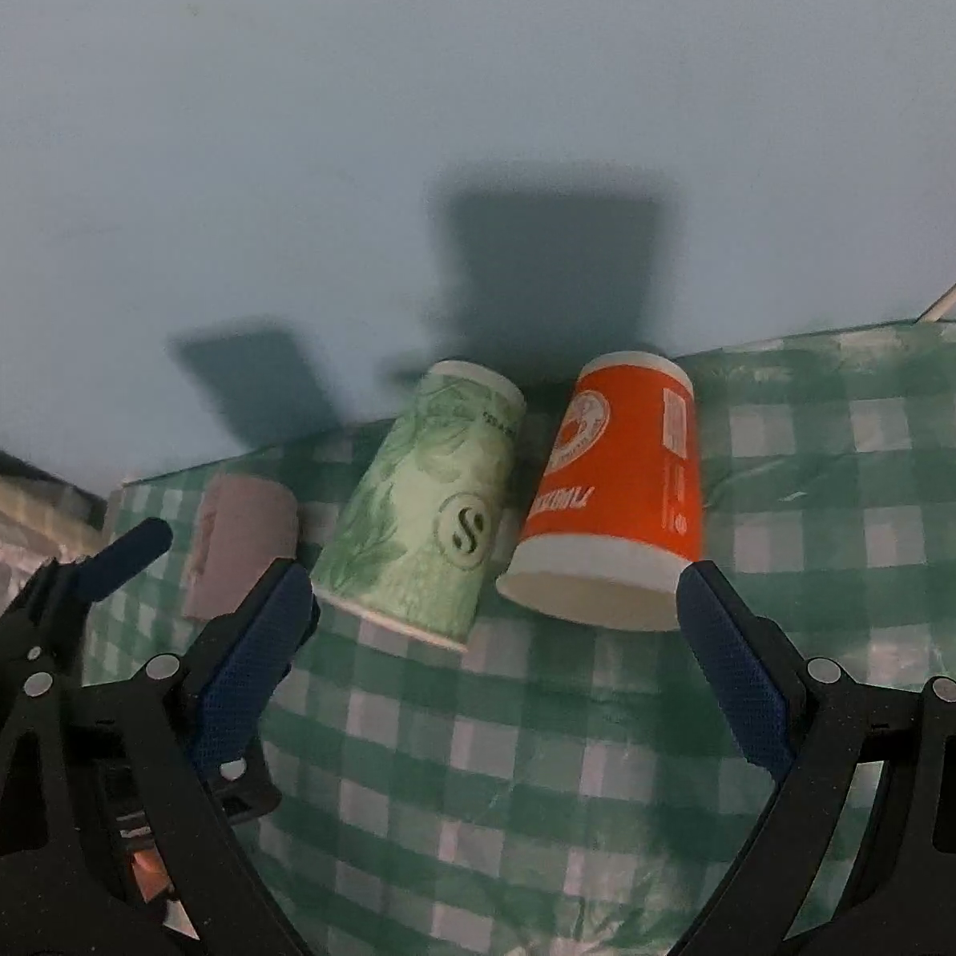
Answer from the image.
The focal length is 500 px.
<question>Based on the photo, is the green paper cup @ <403, 559> narrow enough to grip with fingers that open to 9 cm? (Y/N)</question>
<answer>Y</answer>
<question>quick one: does the orange cup @ <608, 542> move right or left to get to the green paper cup @ <403, 559>?</question>
<answer>left</answer>
